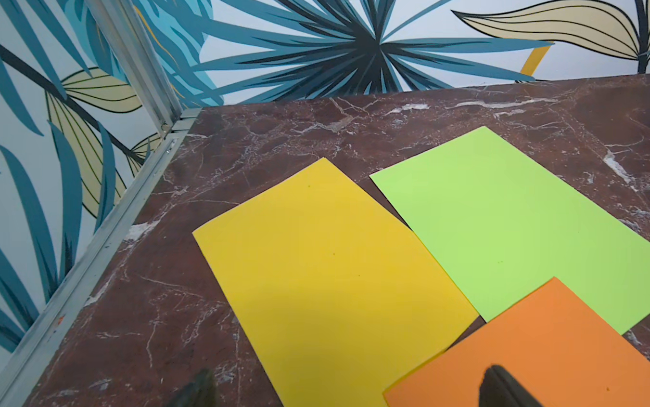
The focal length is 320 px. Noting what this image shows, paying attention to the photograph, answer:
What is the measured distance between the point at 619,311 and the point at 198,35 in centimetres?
50.6

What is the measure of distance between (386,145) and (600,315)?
9.03 inches

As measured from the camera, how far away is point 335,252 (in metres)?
0.271

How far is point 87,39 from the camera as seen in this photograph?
393mm

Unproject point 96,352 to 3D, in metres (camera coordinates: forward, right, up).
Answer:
(0.248, -0.162, -0.099)

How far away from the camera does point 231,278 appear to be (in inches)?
10.59

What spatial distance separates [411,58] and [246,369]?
384mm

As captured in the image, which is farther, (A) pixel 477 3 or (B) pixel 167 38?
(B) pixel 167 38

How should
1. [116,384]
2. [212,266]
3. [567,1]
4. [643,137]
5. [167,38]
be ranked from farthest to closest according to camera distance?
[167,38], [567,1], [643,137], [212,266], [116,384]

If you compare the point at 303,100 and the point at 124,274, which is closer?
the point at 124,274

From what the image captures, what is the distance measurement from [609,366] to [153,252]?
34.9 centimetres

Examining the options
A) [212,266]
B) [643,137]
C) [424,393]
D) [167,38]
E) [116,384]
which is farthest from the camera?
[167,38]

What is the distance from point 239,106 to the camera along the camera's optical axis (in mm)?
455

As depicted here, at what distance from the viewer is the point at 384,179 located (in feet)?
1.046

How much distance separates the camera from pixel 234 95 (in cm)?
48.2

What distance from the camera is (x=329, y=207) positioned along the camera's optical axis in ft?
0.999

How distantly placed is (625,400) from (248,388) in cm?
22.3

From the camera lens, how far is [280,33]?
0.417m

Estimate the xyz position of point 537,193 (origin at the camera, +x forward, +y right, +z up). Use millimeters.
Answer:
(279, 194, 8)

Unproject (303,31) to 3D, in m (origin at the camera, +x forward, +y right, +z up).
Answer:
(0.411, -0.025, 0.206)

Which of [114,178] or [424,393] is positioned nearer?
[424,393]

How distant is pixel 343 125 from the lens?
0.391m

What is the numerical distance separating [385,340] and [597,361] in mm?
130
